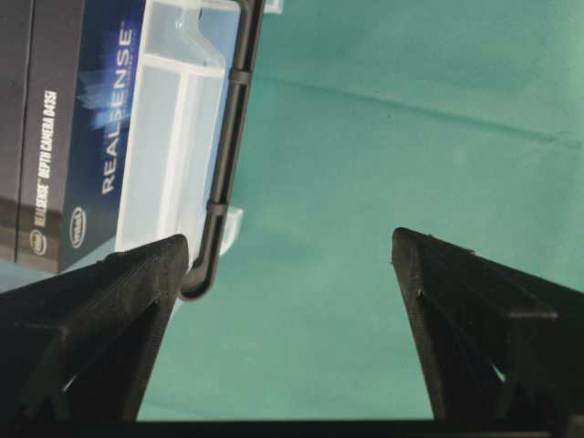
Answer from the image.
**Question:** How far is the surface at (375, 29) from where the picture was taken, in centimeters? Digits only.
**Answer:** 33

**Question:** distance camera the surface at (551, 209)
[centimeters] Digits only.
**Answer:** 34

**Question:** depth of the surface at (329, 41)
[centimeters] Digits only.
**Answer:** 34

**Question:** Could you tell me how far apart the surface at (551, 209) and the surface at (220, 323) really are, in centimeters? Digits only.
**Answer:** 22

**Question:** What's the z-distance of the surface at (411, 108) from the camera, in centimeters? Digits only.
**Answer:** 34

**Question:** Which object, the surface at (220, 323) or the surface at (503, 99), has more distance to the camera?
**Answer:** surface at (220, 323)

